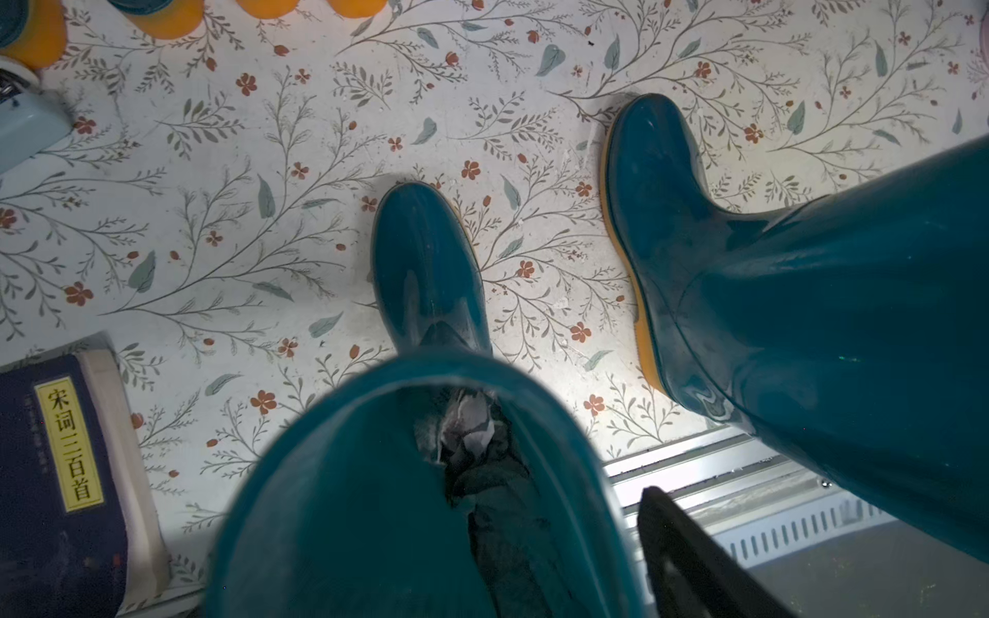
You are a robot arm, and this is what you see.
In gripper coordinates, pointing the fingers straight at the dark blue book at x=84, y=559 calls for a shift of 12 inches to the left and 7 inches down.
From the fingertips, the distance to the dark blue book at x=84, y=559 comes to 15 inches.
